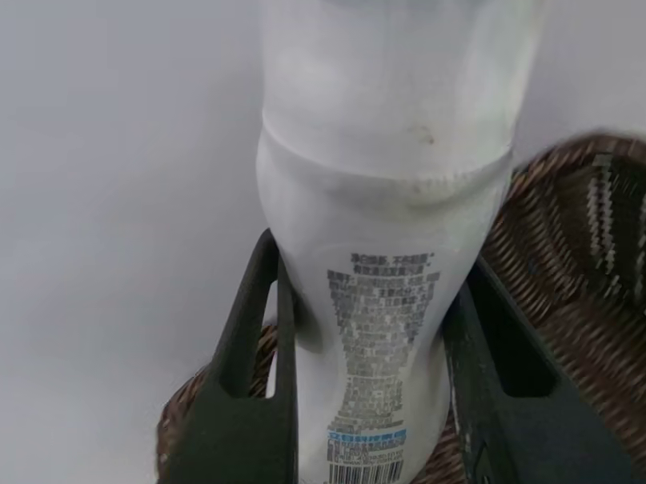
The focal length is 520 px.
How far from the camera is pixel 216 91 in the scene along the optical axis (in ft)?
0.723

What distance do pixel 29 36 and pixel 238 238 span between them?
0.122 metres

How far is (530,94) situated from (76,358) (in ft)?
0.895

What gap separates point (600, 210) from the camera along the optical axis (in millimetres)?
277

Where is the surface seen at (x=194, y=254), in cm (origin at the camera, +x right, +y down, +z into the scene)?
(-6.5, 0.7, 25.9)

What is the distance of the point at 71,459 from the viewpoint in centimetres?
31.1

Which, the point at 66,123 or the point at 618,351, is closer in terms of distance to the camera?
the point at 66,123

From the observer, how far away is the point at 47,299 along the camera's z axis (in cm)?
24.6

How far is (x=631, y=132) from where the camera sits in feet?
0.989

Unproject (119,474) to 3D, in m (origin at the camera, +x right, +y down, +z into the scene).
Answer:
(-0.134, 0.154, 0.333)

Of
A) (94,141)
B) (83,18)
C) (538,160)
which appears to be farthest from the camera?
(538,160)

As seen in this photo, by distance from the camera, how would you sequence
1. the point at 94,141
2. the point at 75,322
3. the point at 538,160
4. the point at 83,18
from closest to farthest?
the point at 83,18
the point at 94,141
the point at 75,322
the point at 538,160

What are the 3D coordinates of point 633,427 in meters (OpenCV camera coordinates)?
(0.160, 0.096, 0.260)

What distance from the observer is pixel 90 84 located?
0.669 feet

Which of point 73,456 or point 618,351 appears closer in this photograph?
point 618,351

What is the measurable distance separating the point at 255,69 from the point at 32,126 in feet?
0.303

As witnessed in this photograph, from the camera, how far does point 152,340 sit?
11.03 inches

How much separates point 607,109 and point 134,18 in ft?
0.808

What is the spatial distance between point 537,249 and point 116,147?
0.233m

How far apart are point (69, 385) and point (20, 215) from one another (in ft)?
0.351

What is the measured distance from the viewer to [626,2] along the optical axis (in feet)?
0.827

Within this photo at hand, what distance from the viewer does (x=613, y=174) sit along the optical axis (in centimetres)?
26.1

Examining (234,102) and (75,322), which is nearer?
(234,102)
